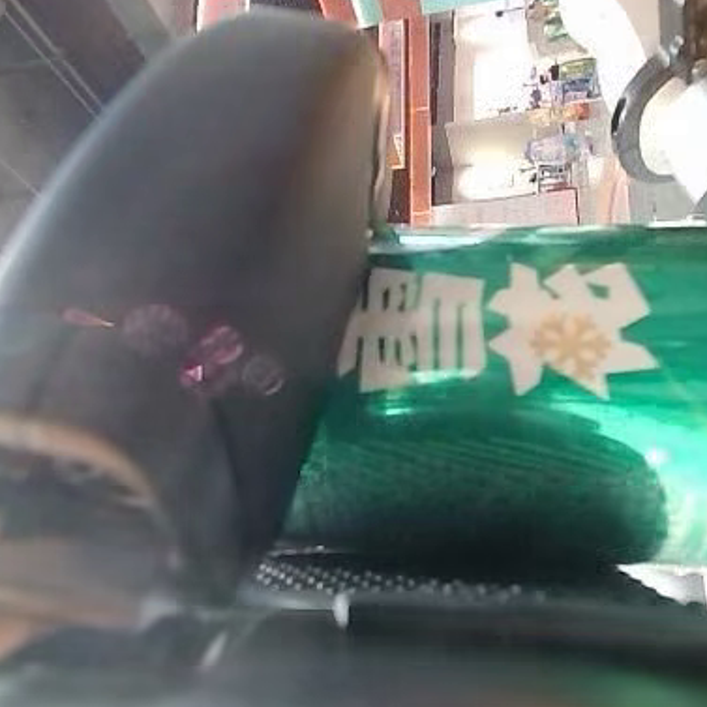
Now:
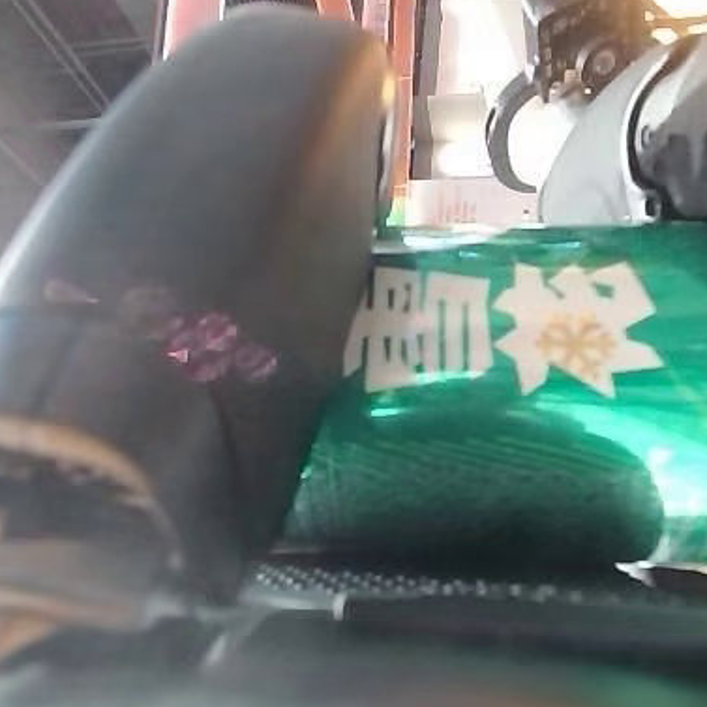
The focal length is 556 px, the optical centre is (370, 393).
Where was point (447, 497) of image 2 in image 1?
moved
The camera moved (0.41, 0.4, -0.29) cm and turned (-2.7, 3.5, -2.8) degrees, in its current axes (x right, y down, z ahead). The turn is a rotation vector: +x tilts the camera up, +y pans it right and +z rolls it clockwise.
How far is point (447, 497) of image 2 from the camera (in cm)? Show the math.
Match in image 1: it moved, so can't triangulate
Depth: about 6.9 cm
